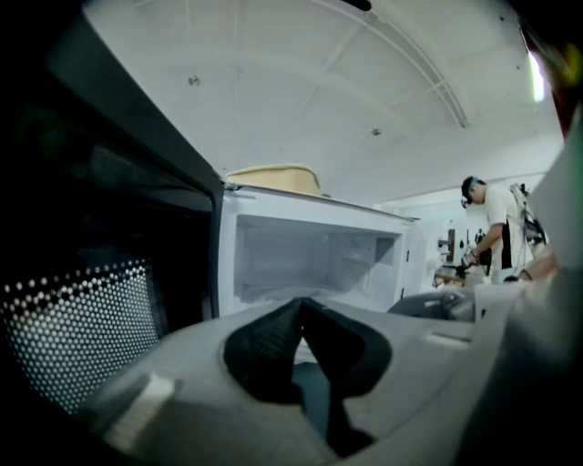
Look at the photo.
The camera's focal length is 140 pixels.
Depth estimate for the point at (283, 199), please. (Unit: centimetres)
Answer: Roughly 15.1 cm from the viewpoint.
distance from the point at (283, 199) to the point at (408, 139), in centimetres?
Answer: ~398.8 cm
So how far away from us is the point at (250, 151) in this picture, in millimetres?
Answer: It's 3489 mm away.
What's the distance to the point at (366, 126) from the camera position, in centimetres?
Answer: About 243.4 cm.
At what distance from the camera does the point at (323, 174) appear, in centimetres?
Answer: About 447.8 cm.
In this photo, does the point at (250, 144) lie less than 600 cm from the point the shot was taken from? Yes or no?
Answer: yes
